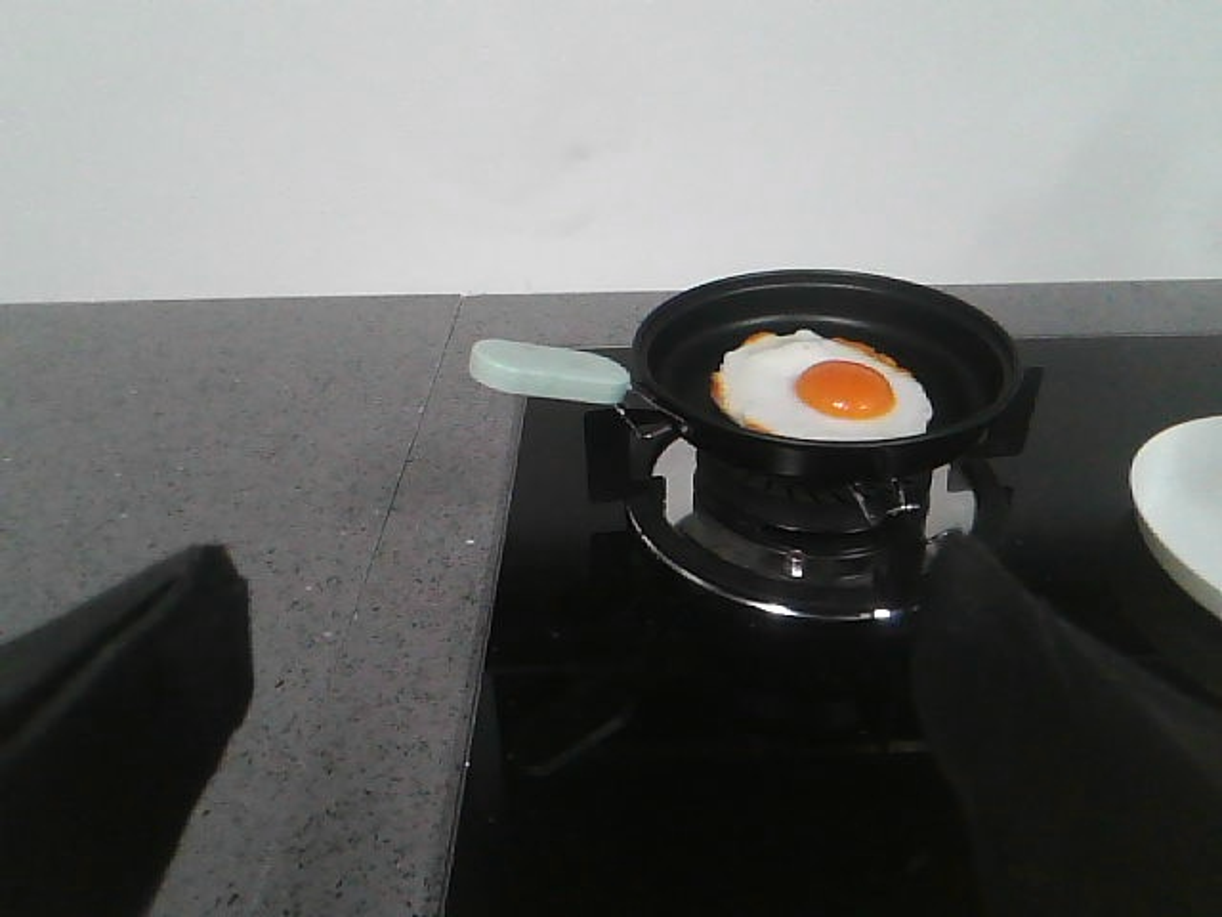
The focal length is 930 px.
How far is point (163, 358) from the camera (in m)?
0.62
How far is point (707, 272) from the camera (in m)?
0.69
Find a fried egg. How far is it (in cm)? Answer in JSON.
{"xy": [799, 386], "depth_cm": 41.3}
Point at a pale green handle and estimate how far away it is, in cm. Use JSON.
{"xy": [516, 367], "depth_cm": 34.1}
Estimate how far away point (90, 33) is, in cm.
60.4
